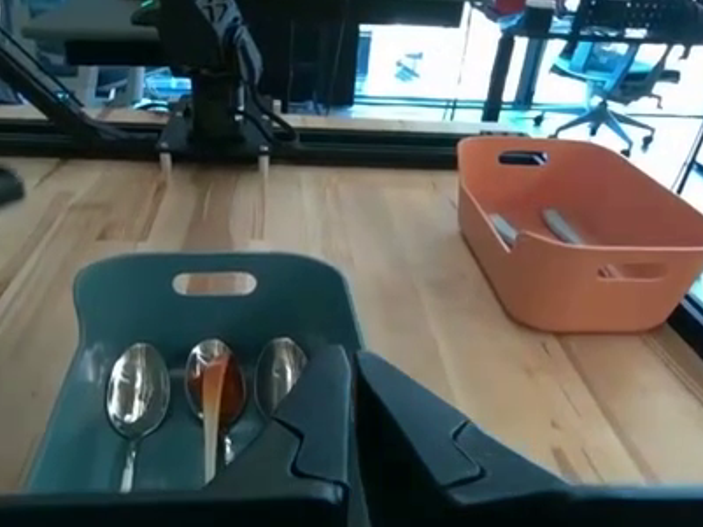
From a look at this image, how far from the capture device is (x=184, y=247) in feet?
1.546

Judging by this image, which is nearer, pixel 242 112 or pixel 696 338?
pixel 696 338

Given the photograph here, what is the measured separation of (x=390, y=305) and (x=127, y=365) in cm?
19.8

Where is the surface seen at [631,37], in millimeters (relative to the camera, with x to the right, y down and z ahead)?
(1004, -815, 2131)

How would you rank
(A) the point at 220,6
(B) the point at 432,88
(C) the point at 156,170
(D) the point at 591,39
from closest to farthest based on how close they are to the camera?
(A) the point at 220,6, (C) the point at 156,170, (D) the point at 591,39, (B) the point at 432,88

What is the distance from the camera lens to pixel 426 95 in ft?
11.157

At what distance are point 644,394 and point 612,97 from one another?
126.14 inches

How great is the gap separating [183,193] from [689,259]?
1.409ft

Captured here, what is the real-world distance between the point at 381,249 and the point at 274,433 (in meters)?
0.432

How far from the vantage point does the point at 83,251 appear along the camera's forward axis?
1.487ft

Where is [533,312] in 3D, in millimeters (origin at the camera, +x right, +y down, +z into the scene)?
(127, 35, 409)

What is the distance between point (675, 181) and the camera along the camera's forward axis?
9.770 feet

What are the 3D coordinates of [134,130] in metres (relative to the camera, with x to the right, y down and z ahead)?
(-0.257, -0.157, 0.654)

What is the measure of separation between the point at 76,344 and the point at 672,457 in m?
0.365

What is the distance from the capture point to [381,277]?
46.2 centimetres

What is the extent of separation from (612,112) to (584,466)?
3.445 meters

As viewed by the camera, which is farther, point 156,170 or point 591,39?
point 591,39

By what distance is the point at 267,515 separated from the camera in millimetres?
34

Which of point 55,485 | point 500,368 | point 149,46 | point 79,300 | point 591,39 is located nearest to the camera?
point 55,485

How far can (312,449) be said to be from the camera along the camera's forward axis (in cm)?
6.5

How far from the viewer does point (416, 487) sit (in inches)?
2.63

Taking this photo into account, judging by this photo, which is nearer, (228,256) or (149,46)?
(228,256)

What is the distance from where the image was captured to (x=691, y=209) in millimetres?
427
